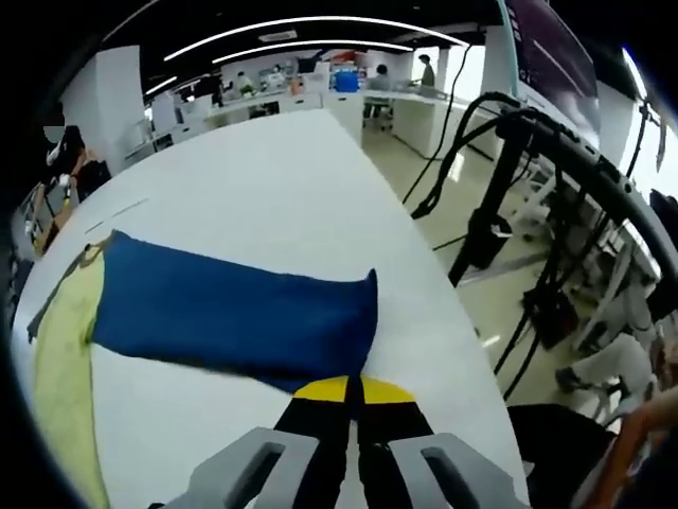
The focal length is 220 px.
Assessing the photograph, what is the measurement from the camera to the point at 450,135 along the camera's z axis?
2130 millimetres

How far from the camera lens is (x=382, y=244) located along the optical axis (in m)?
0.199

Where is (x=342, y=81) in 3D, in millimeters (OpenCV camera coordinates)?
(-74, -1941, 1661)

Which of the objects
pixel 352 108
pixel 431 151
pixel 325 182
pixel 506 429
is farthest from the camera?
pixel 431 151

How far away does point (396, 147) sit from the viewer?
2.484 metres

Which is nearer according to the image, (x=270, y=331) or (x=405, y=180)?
(x=270, y=331)

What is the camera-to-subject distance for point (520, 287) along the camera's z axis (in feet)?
3.723

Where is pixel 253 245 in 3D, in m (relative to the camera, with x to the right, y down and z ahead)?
(-0.090, -0.025, 0.196)

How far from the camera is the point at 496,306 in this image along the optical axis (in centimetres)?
105.6

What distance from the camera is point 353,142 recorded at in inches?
15.78

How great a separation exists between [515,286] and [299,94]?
92.39 inches

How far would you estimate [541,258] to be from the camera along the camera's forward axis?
131.1 cm

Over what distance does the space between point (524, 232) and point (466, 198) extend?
0.637m

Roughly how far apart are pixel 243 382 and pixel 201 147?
0.681 m

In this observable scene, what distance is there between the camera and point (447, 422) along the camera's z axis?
3.74 inches

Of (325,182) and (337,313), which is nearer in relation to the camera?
(337,313)

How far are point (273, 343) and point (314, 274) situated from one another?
6.9 cm

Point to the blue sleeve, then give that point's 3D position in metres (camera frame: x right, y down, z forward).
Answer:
(233, 313), at (-0.078, 0.027, 0.134)
